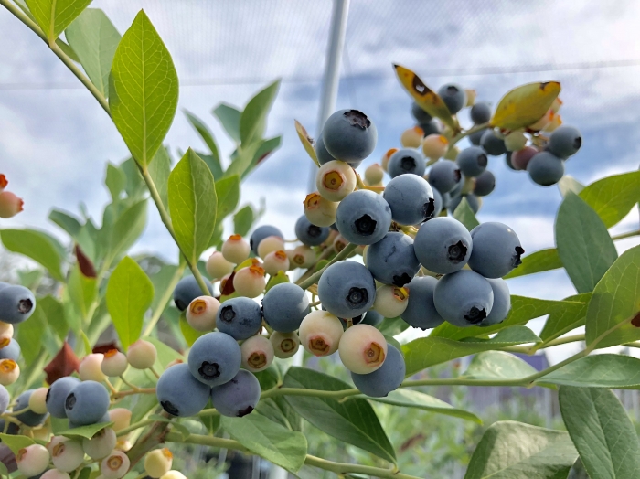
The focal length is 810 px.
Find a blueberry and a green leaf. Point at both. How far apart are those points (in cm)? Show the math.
Blueberry: pixel (346, 289), depth: about 21.9 cm
Green leaf: pixel (144, 89), depth: about 25.4 cm
Offset across the image: about 8.7 cm
Depth offset = 25.4 - 21.9 = 3.5 cm
Straight-line distance = sqrt(offset across the image^2 + depth offset^2) = sqrt(8.7^2 + 3.5^2) = 9.4 cm
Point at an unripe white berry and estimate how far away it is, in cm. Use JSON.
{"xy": [362, 349], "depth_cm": 22.3}
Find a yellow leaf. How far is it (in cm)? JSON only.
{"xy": [525, 105], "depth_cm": 31.6}
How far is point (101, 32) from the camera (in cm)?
29.5
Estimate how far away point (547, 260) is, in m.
0.307
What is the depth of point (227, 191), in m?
0.334
